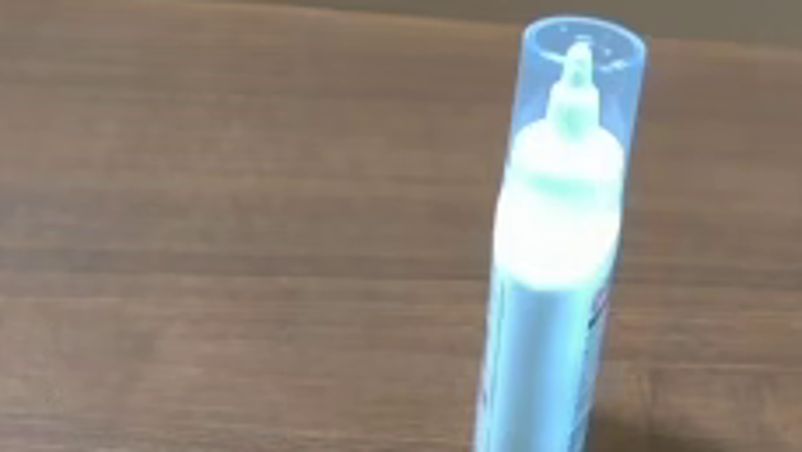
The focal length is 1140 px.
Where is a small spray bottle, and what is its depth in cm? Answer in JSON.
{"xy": [555, 201], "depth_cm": 27.2}
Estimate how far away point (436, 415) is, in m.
0.359
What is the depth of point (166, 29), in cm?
58.4
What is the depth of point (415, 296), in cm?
41.1
